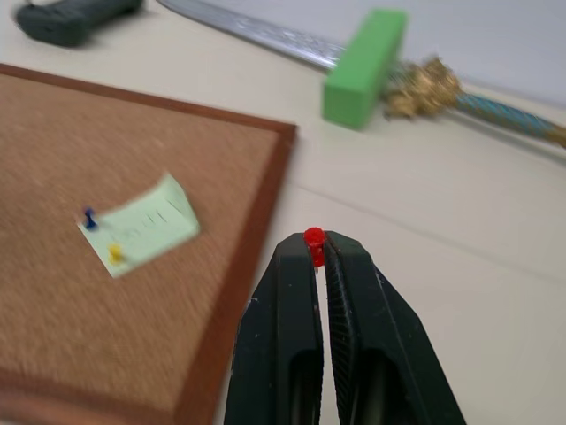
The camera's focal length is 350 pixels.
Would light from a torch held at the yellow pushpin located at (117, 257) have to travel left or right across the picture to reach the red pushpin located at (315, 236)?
Right.

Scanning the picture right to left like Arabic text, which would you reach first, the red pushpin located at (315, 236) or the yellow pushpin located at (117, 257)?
The red pushpin.

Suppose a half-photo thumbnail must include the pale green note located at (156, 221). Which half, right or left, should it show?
Left.

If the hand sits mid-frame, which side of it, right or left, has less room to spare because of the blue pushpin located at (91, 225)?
Left.

